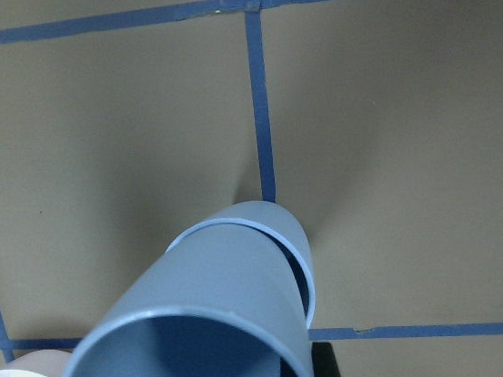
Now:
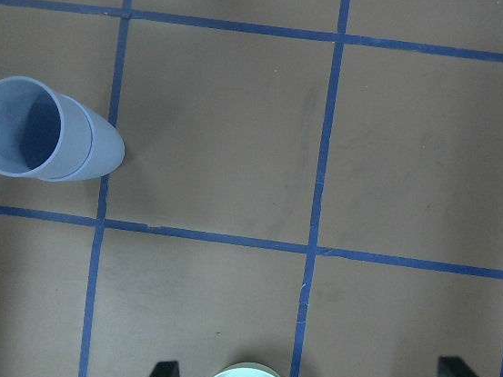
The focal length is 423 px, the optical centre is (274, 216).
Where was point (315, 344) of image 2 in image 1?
out of view
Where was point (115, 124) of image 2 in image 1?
[274, 195]
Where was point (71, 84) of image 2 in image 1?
[190, 147]
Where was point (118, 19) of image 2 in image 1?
[241, 15]
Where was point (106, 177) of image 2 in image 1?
hidden
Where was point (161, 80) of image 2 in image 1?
[337, 107]
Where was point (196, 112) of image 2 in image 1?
[405, 148]
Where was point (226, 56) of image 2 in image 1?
[447, 38]
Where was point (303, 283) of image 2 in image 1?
out of view
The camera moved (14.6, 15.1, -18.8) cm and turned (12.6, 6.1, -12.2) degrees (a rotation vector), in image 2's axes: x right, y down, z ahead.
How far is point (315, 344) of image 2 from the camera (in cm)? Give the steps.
Same point in image 1: out of view, so can't triangulate
Depth by eye ≈ 48.5 cm
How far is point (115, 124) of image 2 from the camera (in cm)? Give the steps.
Same point in image 1: (274, 195)
Lens distortion: small
Corrected for the turn = (274, 195) rotated by (-12.6, -6.1, 12.2) degrees = (223, 284)
Shift in y = 284 − 124 = 160 px
Pixels from centre = 284 − 216 = 68 px
Depth = (focal length × move down − pixels from centre × move ahead) / shift = (423 × 15.1 − 68 × (-18.8)) / 160 = (6387.3 − (-1278.4)) / 160 = 7665.7 / 160 = 47.9 cm
